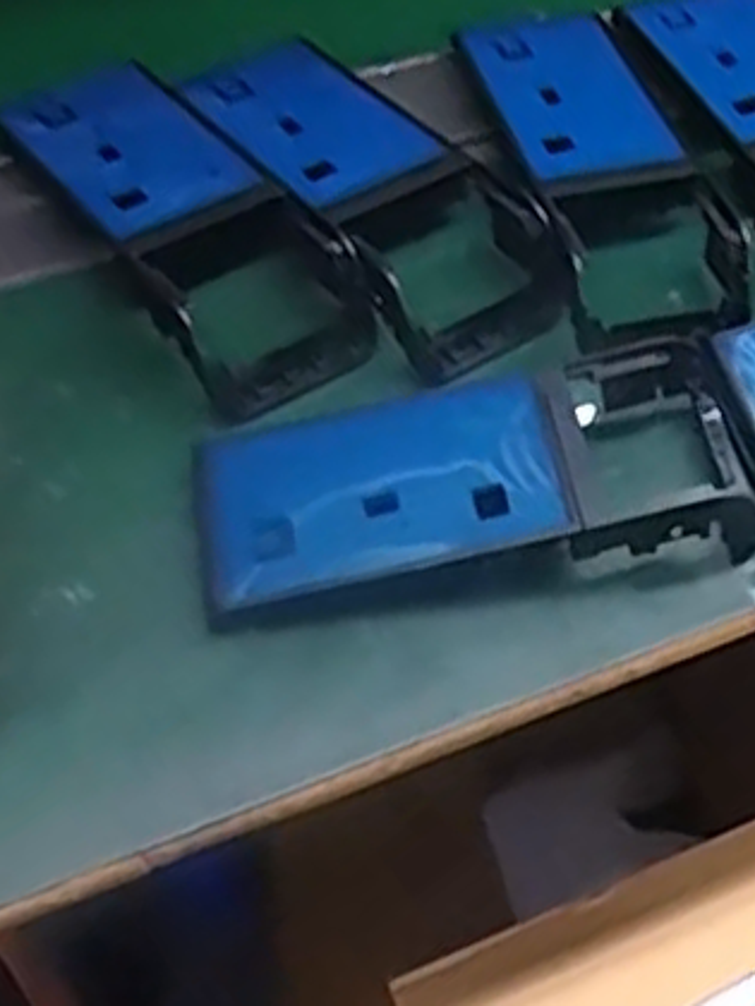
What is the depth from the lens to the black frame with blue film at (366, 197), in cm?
61.9
